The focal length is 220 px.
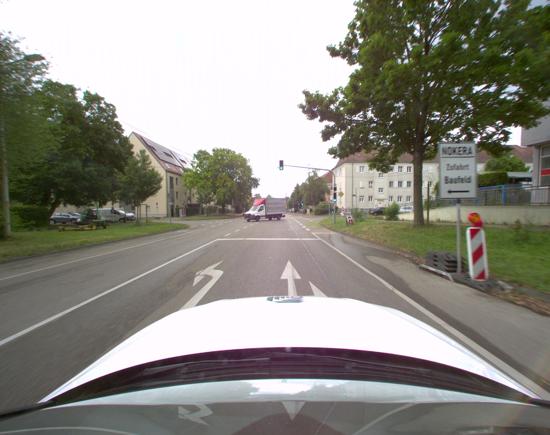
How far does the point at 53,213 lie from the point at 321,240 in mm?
22027

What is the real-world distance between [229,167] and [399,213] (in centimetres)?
3285

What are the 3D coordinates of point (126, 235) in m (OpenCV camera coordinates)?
(-8.80, 1.06, 13.62)

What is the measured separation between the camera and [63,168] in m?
18.3

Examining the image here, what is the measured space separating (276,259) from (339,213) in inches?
1466

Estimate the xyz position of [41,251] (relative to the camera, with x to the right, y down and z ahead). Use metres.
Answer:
(-8.85, 1.27, 8.85)

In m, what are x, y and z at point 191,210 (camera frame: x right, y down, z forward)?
(-18.02, -1.47, 49.09)

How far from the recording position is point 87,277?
566 centimetres

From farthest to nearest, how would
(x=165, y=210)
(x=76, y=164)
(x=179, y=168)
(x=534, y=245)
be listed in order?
(x=179, y=168)
(x=165, y=210)
(x=76, y=164)
(x=534, y=245)

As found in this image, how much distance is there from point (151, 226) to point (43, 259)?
1202 cm

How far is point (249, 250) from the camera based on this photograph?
8923 mm

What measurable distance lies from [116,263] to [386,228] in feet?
39.8

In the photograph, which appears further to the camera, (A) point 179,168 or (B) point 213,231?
(A) point 179,168

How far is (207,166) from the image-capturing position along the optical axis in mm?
43141

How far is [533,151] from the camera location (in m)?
12.1

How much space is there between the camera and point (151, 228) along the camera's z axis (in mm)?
17617

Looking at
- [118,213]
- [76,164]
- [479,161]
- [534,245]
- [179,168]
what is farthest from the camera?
[179,168]

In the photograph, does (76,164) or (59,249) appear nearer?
(59,249)

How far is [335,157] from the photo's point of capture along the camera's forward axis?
11346 mm

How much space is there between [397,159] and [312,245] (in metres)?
7.82

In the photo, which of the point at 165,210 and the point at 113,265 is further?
the point at 165,210

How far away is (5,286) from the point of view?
5.11m

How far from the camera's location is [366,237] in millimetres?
11278
